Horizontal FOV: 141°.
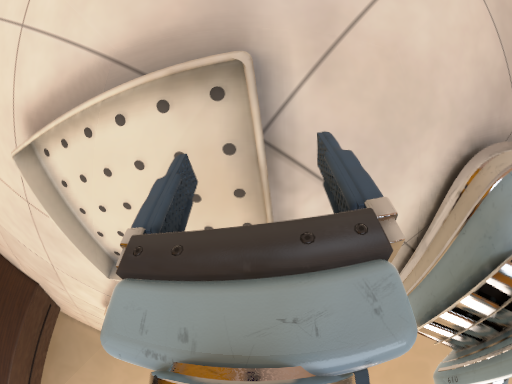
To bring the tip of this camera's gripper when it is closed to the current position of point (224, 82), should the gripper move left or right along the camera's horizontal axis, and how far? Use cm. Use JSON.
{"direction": "left", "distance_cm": 2.5}

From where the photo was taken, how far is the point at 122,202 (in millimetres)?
249

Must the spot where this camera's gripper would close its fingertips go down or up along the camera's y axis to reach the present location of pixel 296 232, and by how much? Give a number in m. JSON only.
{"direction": "down", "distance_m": 0.038}

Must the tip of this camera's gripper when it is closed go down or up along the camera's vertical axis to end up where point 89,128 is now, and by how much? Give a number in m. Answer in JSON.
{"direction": "up", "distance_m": 0.047}

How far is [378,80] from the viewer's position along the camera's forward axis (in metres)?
0.16

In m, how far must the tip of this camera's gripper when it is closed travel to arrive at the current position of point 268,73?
0.08

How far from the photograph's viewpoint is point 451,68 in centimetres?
13.4

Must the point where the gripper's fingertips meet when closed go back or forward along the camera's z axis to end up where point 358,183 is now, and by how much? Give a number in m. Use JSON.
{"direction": "back", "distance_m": 0.062}

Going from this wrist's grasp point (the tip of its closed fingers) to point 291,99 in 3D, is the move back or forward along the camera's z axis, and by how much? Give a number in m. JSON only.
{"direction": "forward", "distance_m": 0.026}

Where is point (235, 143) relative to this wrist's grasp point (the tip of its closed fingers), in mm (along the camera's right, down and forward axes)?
(-18, -23, 49)

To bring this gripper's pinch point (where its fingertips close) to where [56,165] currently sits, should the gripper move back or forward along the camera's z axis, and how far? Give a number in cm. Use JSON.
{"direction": "forward", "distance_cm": 5.2}

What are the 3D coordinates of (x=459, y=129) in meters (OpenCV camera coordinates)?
(0.282, -0.087, 0.181)

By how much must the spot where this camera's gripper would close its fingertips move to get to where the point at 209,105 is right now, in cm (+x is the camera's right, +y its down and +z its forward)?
(-4.0, -5.4, 2.4)

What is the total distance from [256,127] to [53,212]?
337 millimetres

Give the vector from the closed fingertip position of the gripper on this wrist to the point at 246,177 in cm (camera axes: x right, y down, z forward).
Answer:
(-0.8, 0.9, 7.6)

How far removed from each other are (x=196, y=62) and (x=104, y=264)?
0.40 m

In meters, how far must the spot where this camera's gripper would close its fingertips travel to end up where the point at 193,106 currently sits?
0.08

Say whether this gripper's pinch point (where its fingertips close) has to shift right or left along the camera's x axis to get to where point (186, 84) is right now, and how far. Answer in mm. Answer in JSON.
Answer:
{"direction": "left", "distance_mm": 60}

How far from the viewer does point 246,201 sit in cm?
24.9

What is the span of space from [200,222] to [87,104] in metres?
0.20
